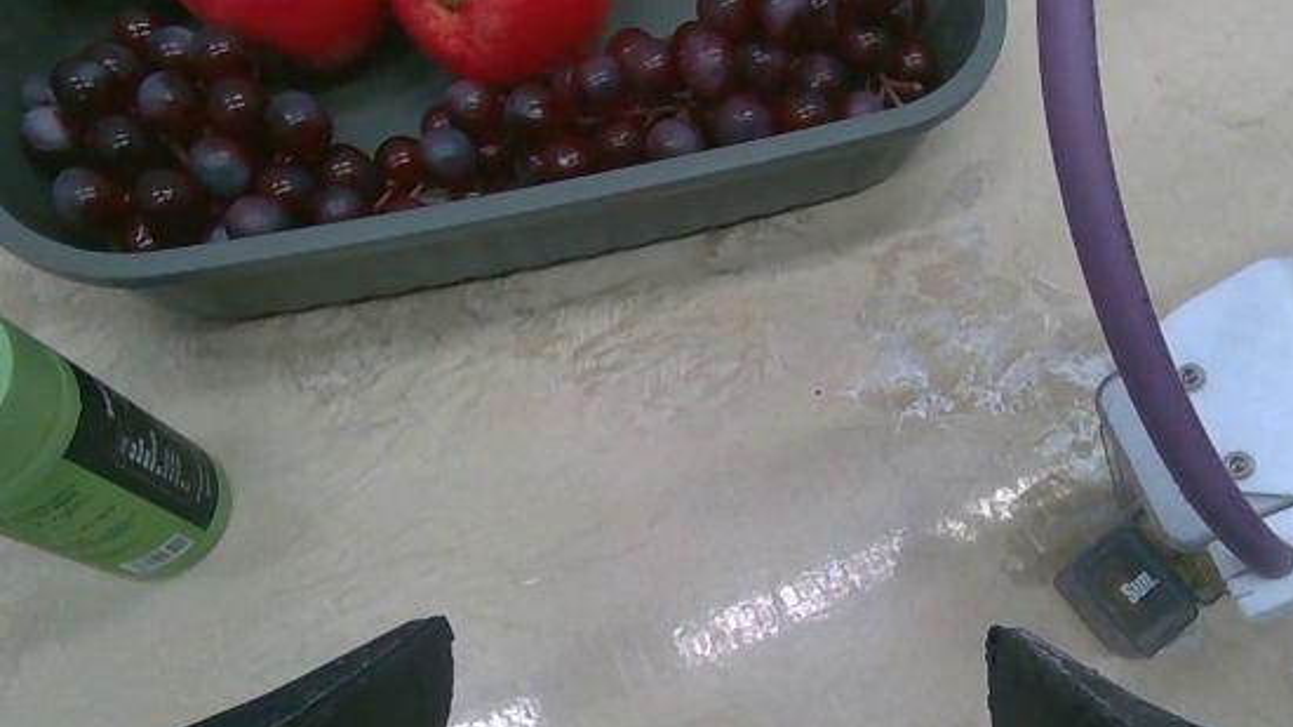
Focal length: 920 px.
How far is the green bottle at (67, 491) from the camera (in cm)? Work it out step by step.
Actual size ≈ 4.6 cm
Opposite edges: (32, 544), (128, 402)
Apparent size = √((128 - 32)² + (544 - 402)²) = 171 px
Distance = focal length × actual size / apparent size = 920 × 4.6 / 171 = 24.7 cm
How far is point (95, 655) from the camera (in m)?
0.294
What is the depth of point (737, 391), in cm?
33.6
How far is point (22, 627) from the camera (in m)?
0.295
